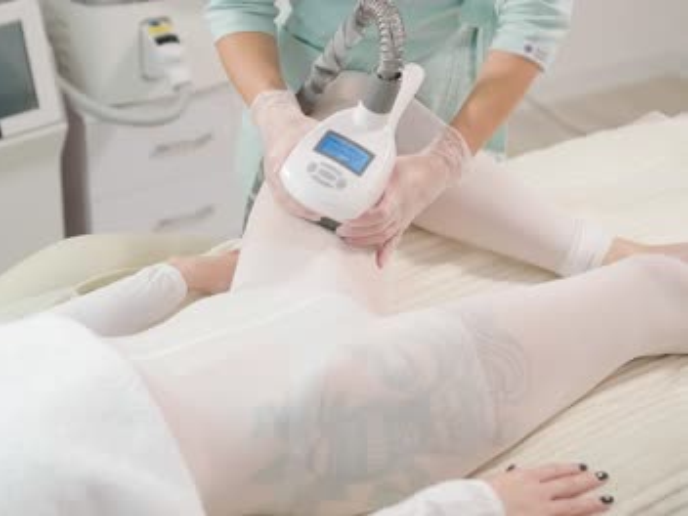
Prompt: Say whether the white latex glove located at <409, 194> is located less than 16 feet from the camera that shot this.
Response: Yes

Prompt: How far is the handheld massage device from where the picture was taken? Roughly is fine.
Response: Estimated at 8 feet.

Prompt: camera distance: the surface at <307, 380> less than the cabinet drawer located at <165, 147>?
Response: Yes

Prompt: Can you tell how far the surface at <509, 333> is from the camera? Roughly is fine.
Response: About 8 feet.

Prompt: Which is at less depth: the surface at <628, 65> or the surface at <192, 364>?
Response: The surface at <192, 364> is closer to the camera.

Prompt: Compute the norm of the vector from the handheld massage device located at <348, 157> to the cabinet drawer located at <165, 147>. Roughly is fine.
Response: I get 3 feet.

